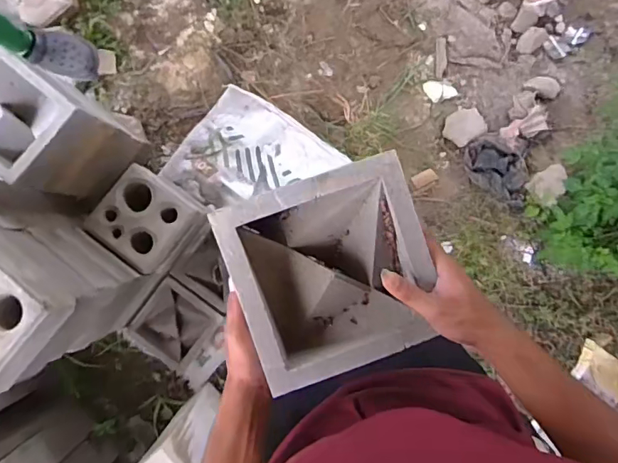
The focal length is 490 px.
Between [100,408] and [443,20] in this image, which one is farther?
[443,20]

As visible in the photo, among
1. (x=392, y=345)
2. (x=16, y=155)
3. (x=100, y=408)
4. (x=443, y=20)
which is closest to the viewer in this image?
(x=392, y=345)

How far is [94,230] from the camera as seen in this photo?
4.010ft

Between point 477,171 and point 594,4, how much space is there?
0.736 metres

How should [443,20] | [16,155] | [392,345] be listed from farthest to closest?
[443,20]
[16,155]
[392,345]

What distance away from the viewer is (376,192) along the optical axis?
50.9cm

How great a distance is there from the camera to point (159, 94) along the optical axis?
59.50 inches

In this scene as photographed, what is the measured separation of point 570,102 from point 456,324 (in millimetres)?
1325

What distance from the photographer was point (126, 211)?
48.55 inches

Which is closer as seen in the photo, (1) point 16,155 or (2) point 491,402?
(2) point 491,402

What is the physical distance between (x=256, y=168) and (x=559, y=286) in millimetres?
964

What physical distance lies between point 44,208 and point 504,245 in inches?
50.06

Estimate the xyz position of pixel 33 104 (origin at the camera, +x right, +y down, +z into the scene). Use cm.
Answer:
(-56.6, -26.2, 101.8)

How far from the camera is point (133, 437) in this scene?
1.471m

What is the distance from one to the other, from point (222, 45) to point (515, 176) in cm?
97.0

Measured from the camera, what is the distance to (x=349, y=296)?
544 millimetres

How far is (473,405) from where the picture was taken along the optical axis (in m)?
0.569

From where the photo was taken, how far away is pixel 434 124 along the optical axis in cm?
150.7

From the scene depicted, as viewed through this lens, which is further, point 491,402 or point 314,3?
point 314,3

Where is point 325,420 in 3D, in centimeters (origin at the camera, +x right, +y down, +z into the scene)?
(2.0, 22.0, 58.4)

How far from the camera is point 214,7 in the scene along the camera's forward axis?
4.860 ft

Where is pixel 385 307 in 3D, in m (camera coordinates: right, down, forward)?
(0.086, 0.084, 0.545)

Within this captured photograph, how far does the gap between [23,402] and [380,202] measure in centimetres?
114.8
